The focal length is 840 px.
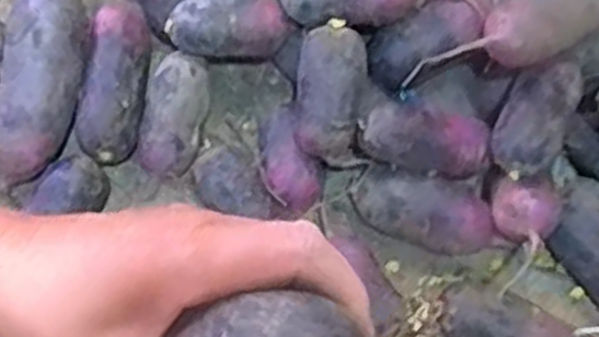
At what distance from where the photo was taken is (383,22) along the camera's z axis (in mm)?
771

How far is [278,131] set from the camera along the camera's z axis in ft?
2.594

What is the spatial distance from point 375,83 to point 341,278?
545mm

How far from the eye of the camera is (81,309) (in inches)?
10.19

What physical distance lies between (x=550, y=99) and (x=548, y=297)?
204 mm

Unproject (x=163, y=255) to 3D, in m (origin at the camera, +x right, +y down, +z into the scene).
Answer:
(-0.042, 0.027, 0.258)

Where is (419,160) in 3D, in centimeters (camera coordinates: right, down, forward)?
(10.6, -0.8, 77.8)

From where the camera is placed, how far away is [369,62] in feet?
2.577

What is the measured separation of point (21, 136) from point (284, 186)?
24.5 cm

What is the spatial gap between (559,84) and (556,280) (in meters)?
0.199

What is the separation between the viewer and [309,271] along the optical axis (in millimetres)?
262

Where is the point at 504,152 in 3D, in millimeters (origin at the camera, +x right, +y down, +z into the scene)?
(173, -14, 749)

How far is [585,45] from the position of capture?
0.810m

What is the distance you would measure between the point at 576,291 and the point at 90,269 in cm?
68.4

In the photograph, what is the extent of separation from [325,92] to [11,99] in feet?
0.941

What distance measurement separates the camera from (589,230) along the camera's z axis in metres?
0.797

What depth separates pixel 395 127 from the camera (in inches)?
29.99

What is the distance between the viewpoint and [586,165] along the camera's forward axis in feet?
2.701
